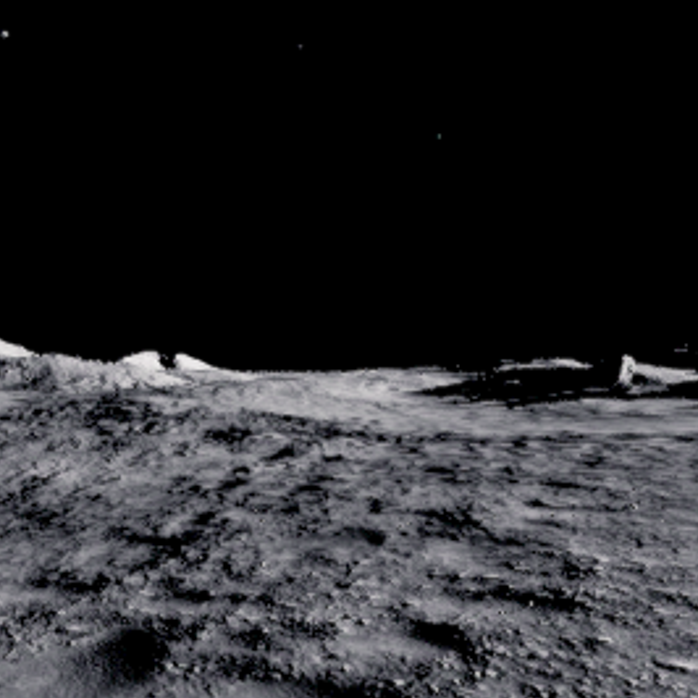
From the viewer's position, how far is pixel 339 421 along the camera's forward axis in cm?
3103

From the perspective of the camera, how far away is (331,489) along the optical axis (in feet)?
43.4

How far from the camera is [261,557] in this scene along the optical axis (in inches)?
321

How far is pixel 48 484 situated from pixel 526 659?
15.3 metres

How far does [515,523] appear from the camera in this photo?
9.10m

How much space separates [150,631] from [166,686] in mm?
1224

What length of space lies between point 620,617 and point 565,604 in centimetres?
46

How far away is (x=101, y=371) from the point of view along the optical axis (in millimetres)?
63860

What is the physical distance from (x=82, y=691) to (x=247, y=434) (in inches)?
862

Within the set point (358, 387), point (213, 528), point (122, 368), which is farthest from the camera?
point (122, 368)

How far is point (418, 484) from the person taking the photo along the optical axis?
42.8 ft

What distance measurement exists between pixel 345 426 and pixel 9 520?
656 inches

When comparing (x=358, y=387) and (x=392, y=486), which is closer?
(x=392, y=486)

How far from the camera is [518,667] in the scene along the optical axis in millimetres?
4615

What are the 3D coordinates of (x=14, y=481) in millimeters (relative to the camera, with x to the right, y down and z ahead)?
(-7554, 3093, 18743)

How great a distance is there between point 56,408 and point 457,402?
21.2 m

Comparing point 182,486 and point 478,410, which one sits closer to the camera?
point 182,486

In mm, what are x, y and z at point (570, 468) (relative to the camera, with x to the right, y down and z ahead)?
(3686, 2064, 13941)

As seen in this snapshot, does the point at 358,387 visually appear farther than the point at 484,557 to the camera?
Yes

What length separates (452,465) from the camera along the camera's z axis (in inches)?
614

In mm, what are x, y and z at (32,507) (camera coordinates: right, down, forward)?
(-5418, 2796, 14208)

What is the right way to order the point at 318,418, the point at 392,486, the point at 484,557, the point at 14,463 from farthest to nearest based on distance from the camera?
the point at 318,418 > the point at 14,463 > the point at 392,486 > the point at 484,557

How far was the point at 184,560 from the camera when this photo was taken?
328 inches
